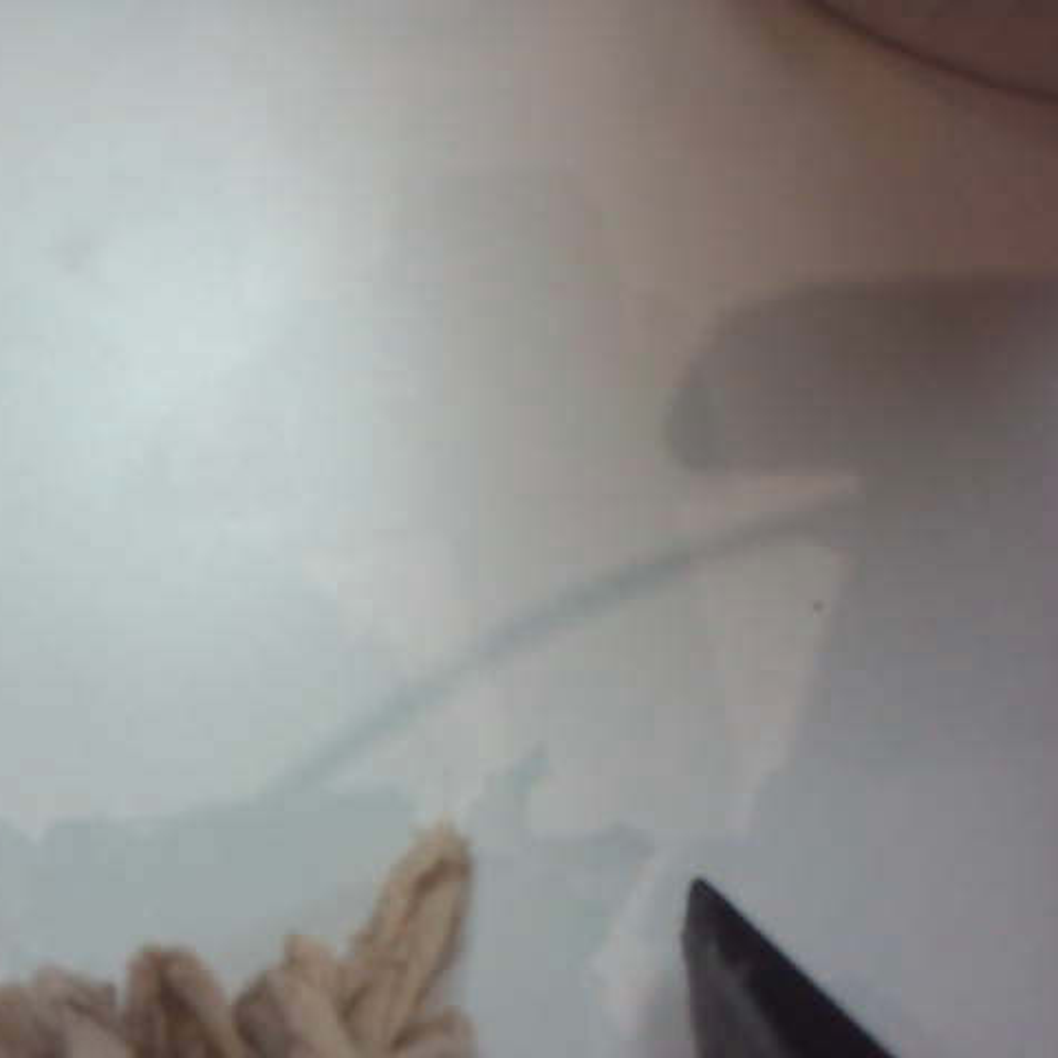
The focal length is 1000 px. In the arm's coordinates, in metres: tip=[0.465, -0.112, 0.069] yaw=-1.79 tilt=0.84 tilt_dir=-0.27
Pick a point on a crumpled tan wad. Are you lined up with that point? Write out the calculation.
Crumpled tan wad: pixel (309, 979)
Spot straight below the gripper: (299, 920)
Gap right in the image ≈ 0.002 m
Gap up in the image ≈ -0.007 m
Image right, in the arm's axes = (cos(yaw), sin(yaw)) = (cos(-1.79), sin(-1.79)) = (-0.217, -0.976)
Image up, in the arm's axes = (-sin(yaw), cos(yaw)) = (0.976, -0.217)
Move = gap right · image right + gap up · image up = 0.002 · (-0.217, -0.976) + (-0.007) · (0.976, -0.217) = (-0.007, 0.000) m
Goal = tip + move = (0.465, -0.112) + (-0.007, 0.000) = (0.458, -0.112) m
Length of the move = √((-0.007)² + 0.000²) = 0.007 m
Lined up (within 0.02 m)? 0.007 < 0.02, so yes
